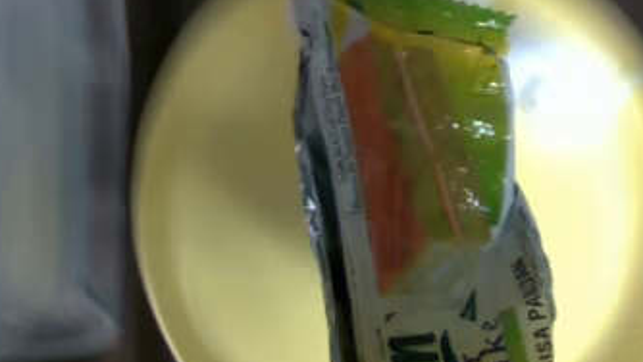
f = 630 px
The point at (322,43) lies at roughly 0.11 metres from the camera.
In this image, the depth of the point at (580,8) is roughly 0.22 metres.
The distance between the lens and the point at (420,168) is 0.10 metres.
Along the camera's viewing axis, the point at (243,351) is 0.20 metres out.
